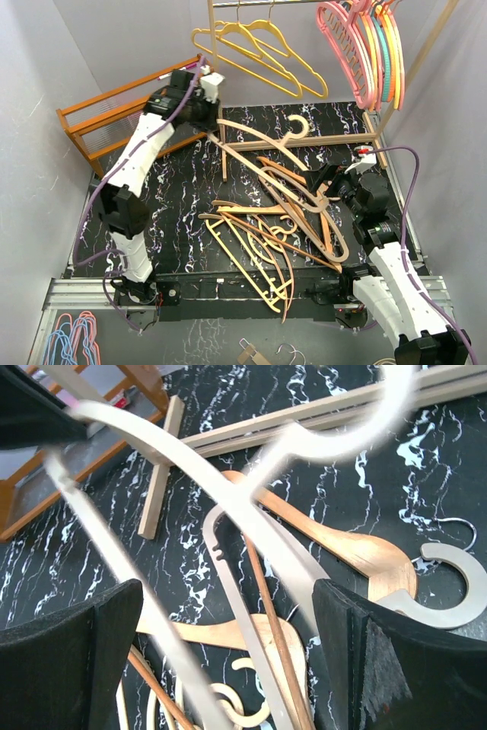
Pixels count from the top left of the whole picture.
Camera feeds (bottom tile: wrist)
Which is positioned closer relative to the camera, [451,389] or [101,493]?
[451,389]

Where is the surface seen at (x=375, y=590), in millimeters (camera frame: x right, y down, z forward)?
(128, 38, 289)

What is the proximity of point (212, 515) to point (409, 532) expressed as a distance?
231 mm

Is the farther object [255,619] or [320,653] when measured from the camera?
[255,619]

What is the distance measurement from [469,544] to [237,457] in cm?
31.1

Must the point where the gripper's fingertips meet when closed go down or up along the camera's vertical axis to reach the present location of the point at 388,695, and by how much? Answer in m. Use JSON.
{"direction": "down", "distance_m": 0.022}

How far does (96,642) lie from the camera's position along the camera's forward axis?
3.87 inches

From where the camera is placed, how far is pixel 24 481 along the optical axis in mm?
747

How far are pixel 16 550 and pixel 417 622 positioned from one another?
80.1 centimetres

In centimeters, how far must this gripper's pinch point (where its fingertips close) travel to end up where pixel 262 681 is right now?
18.8

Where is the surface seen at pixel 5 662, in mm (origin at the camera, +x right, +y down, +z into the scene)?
(-49, 23, 60)

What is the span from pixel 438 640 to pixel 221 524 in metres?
0.36

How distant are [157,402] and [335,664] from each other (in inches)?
21.39

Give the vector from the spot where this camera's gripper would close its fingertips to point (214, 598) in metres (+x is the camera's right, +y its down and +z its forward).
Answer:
(-0.030, 0.046, 0.236)

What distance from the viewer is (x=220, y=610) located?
376mm

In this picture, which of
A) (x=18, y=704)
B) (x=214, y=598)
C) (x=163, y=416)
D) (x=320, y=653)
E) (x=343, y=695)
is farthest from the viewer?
(x=163, y=416)

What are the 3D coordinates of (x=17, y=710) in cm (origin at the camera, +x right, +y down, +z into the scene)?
(-5.0, 3.5, 6.5)

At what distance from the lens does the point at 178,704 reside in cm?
34.2

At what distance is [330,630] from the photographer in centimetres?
12.4

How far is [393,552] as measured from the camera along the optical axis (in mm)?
293

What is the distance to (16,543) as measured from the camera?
67.1cm

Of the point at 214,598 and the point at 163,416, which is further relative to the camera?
the point at 163,416

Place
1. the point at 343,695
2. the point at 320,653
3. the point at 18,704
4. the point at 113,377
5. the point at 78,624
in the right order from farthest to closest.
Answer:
the point at 113,377, the point at 320,653, the point at 343,695, the point at 78,624, the point at 18,704

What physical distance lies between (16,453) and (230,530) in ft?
2.10

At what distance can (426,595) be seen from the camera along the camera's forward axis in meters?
0.28

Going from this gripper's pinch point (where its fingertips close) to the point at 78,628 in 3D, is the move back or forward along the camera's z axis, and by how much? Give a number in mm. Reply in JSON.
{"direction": "back", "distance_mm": 61}

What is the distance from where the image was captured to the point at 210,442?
1.434ft
